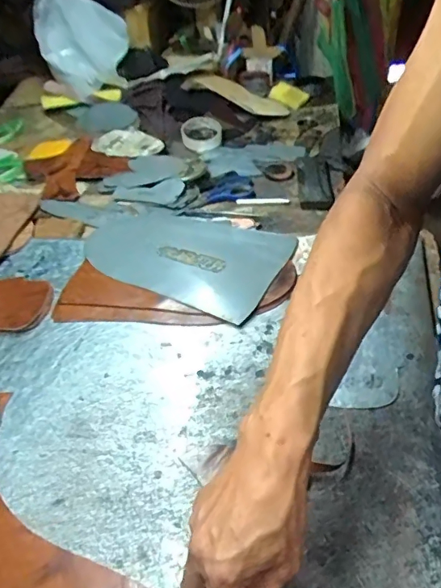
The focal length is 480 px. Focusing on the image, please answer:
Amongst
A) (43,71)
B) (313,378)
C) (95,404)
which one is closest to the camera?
(313,378)

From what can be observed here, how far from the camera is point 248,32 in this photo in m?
1.19

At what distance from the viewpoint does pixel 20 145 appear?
1.11m

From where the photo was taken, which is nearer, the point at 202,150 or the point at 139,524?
the point at 139,524

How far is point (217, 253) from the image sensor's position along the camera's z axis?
670 millimetres

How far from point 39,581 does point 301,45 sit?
48.51 inches

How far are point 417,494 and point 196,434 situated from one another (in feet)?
0.68

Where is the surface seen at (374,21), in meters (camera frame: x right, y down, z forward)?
(0.367, -0.650, 1.147)

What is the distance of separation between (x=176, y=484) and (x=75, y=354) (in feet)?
0.72

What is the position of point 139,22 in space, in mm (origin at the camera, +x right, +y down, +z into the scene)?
(-202, -678, 1212)

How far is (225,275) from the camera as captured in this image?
635mm

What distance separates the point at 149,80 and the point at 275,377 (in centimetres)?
95.0

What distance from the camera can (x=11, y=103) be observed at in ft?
4.11

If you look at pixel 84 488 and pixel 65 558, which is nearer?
pixel 65 558

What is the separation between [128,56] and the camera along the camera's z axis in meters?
1.24

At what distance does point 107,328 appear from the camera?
0.61 metres

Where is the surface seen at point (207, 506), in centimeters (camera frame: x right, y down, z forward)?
(-0.9, 15.0, 33.6)

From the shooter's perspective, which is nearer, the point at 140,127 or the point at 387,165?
the point at 387,165

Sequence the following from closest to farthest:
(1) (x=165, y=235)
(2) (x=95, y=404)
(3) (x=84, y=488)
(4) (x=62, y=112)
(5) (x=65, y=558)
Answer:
(5) (x=65, y=558), (3) (x=84, y=488), (2) (x=95, y=404), (1) (x=165, y=235), (4) (x=62, y=112)

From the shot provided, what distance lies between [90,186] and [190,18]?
0.71 m

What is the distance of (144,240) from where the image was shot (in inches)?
28.35

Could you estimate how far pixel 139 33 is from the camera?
122.9 cm

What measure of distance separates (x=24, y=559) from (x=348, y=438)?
30.7 cm
